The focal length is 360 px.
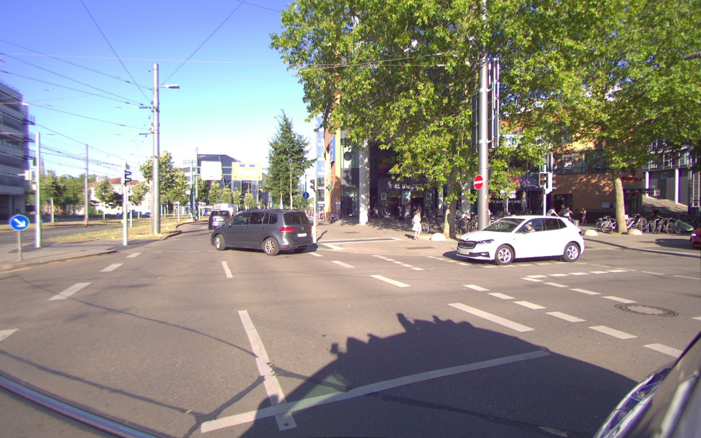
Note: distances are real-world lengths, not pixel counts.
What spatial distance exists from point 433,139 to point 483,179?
308 centimetres

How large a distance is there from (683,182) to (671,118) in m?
66.1

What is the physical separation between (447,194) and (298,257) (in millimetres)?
10175

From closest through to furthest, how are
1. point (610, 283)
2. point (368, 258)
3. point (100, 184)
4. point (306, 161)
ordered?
point (610, 283)
point (368, 258)
point (306, 161)
point (100, 184)

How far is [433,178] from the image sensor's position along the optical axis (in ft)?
62.5

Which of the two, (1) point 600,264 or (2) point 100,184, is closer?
(1) point 600,264

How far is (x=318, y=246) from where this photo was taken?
15953 mm

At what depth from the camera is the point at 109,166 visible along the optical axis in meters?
41.3

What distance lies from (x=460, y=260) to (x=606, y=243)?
32.6 ft

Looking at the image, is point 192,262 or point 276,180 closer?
point 192,262

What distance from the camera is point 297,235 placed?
42.0 feet

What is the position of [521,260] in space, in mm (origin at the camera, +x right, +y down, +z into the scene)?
(5457, 1359, 11224)

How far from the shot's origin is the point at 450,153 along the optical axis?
18.0m

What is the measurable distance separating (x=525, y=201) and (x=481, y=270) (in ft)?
149

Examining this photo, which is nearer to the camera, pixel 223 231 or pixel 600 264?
pixel 600 264

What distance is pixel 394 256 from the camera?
12358 mm

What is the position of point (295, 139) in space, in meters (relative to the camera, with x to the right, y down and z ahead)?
(-3.42, -4.86, 24.50)

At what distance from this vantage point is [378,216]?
41881 millimetres

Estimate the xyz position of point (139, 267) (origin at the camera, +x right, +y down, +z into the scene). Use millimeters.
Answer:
(-5232, 1292, 9192)

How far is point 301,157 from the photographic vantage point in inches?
982

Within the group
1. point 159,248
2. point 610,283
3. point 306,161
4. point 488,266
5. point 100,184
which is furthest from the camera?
point 100,184

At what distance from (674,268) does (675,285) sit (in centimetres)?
302

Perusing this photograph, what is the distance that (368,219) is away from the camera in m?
37.8
